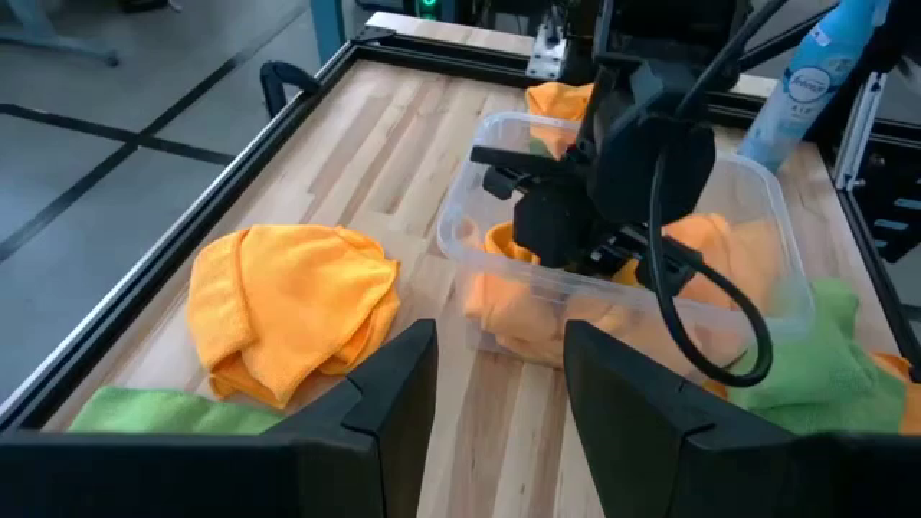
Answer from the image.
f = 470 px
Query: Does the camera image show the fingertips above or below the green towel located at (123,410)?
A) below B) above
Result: B
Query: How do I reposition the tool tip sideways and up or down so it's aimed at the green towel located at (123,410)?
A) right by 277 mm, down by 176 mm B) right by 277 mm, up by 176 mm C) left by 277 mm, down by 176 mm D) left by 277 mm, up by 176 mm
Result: C
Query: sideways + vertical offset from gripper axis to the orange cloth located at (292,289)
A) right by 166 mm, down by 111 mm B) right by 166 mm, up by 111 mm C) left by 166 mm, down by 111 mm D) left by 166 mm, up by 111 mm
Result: C
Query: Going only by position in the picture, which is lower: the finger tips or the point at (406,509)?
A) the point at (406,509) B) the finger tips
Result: A
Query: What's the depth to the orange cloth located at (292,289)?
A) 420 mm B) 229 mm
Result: A
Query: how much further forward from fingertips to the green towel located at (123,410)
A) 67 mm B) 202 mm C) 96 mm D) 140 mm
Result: B
